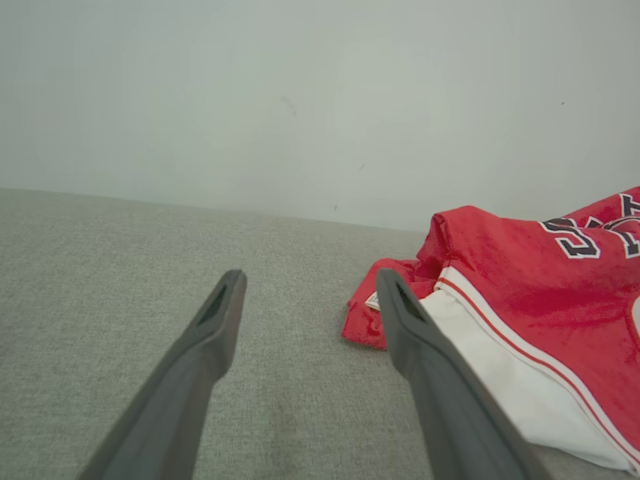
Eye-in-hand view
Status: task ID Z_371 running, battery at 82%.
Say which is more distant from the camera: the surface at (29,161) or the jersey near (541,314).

the surface at (29,161)

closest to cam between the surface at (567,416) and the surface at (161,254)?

the surface at (567,416)

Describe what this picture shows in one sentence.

A red and white garment with dark, white-edged lettering lies crumpled on a grey surface in front of a pale wall, with two dark gripper fingers in the foreground.

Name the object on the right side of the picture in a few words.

A red and white jersey

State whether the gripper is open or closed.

The gripper is open.

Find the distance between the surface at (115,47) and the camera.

around 42.2cm

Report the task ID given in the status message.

The task ID is Z_371.

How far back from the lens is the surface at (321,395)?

around 17.2cm

